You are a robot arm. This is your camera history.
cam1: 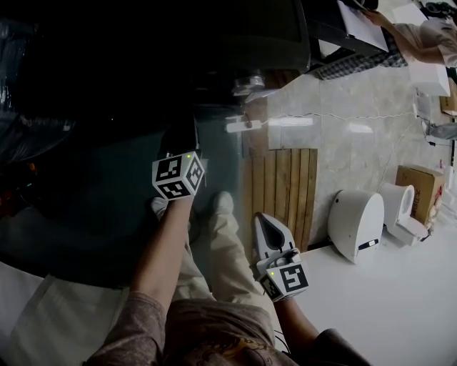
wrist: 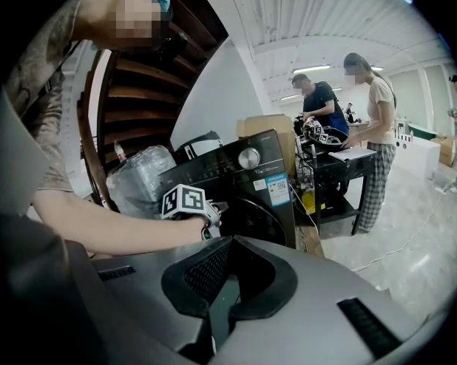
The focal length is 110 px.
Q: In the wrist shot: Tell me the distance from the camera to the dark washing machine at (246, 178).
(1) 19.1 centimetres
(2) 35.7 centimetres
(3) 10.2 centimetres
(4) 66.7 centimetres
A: 2
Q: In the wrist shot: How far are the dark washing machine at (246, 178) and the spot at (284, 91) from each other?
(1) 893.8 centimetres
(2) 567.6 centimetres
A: 2
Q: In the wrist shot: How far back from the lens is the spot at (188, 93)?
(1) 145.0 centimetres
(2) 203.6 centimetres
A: 1
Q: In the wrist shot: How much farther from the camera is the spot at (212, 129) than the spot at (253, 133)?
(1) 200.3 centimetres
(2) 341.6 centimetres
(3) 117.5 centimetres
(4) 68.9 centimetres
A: 4
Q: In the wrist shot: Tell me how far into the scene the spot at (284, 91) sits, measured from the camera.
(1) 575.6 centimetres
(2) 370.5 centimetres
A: 2
